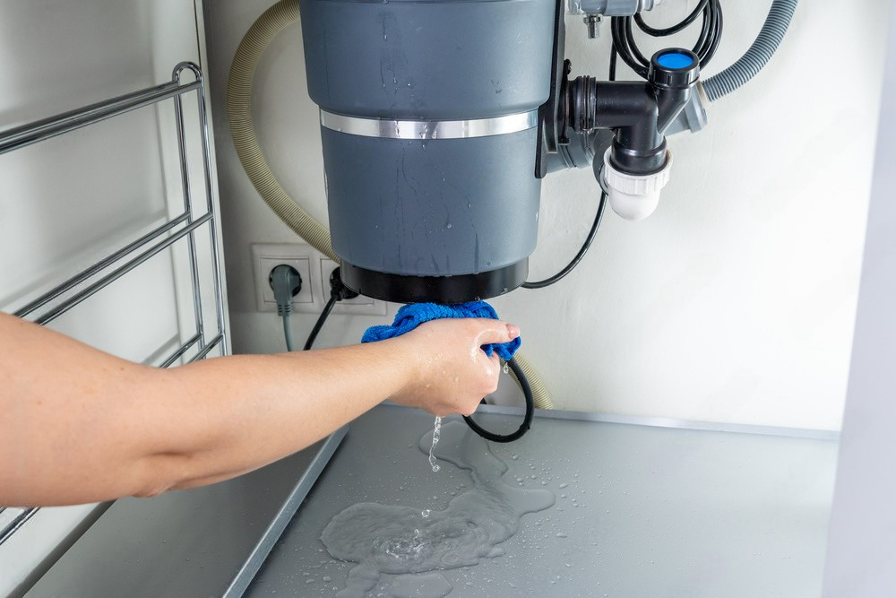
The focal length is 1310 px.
**Tell me: the blue microfiber cloth @ <440, 312> or the black power cord @ <521, 376>, which is nearer the camera?**
The blue microfiber cloth

**How far does the black pipe fitting @ <633, 109> extend at its longest?**
0.5 ft

**Before I pick it up, is the white plastic nut @ <634, 189> wider than 0.32 ft? Write 1 for yes and 0 for no.**
0

**Along the viewing direction, how far away is the white plastic nut @ <634, 189>?**
4.1 ft

